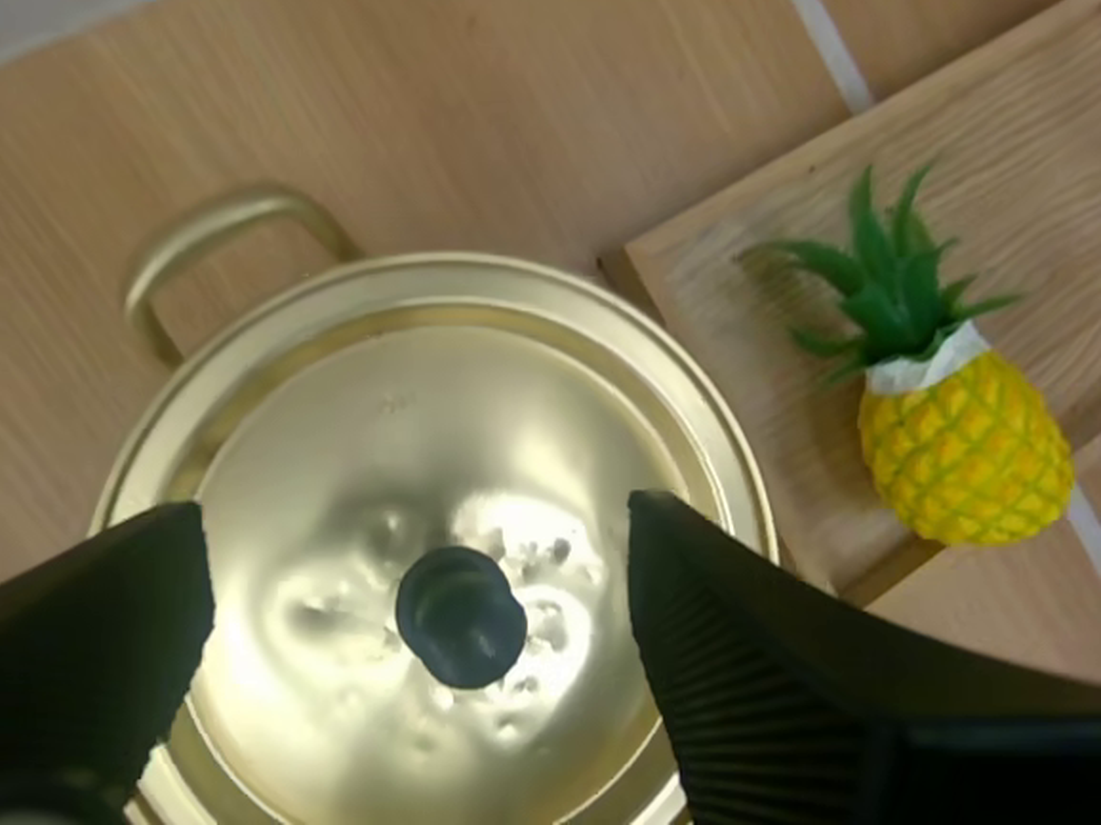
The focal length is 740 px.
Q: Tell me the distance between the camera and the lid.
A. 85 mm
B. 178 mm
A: B. 178 mm
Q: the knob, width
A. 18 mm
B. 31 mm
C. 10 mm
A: B. 31 mm
